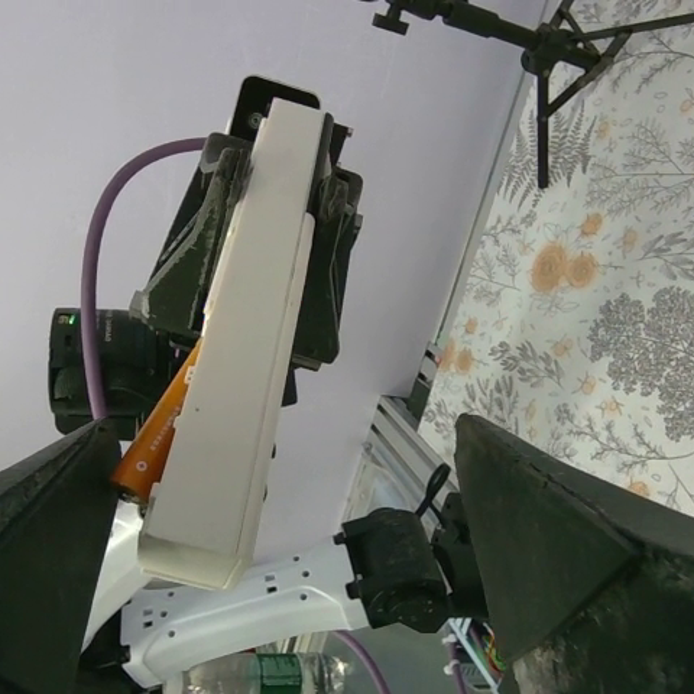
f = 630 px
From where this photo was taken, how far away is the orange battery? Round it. Roughly 5 in from the viewpoint.
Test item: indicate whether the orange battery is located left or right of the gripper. My answer: left.
